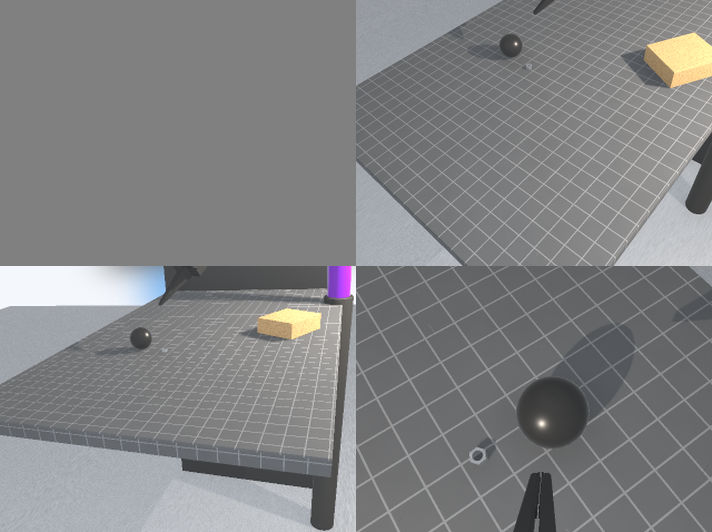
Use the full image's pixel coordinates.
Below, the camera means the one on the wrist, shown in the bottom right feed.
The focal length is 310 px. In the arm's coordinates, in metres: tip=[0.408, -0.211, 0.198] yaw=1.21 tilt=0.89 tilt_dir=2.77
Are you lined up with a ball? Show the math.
Ball: at (552, 412)
Where the gripper would land if lowered vertically: (547, 498)
Offset right in the image ≈ 0.004 m
Offset up in the image ≈ 0.052 m
Image right, in the arm's axes = (cos(yaw), sin(yaw)) = (cos(1.21), sin(1.21)) = (0.353, 0.936)
Image up, in the arm's axes = (-sin(yaw), cos(yaw)) = (-0.936, 0.353)
Move = offset right · image right + offset up · image up = 0.004 · (0.353, 0.936) + 0.052 · (-0.936, 0.353) = (-0.047, 0.022) m
Target = tip + move = (0.408, -0.211) + (-0.047, 0.022) = (0.361, -0.189) m
Length of the move = √((-0.047)² + 0.022²) = 0.052 m
Lined up (within 0.02 m)? 0.052 ≥ 0.02, so no
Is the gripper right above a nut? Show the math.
Nut: at (475, 453)
Where the gripper would land if lowered vertically: (547, 498)
Offset right in the image ≈ -0.060 m
Offset up in the image ≈ 0.035 m
Image right, in the arm's axes = (cos(yaw), sin(yaw)) = (cos(1.21), sin(1.21)) = (0.353, 0.936)
Image up, in the arm's axes = (-sin(yaw), cos(yaw)) = (-0.936, 0.353)
Move = offset right · image right + offset up · image up = -0.060 · (0.353, 0.936) + 0.035 · (-0.936, 0.353) = (-0.054, -0.044) m
Target = tip + move = (0.408, -0.211) + (-0.054, -0.044) = (0.354, -0.255) m
Length of the move = √((-0.054)² + (-0.044)²) = 0.070 m
Lined up (within 0.02 m)? 0.070 ≥ 0.02, so no
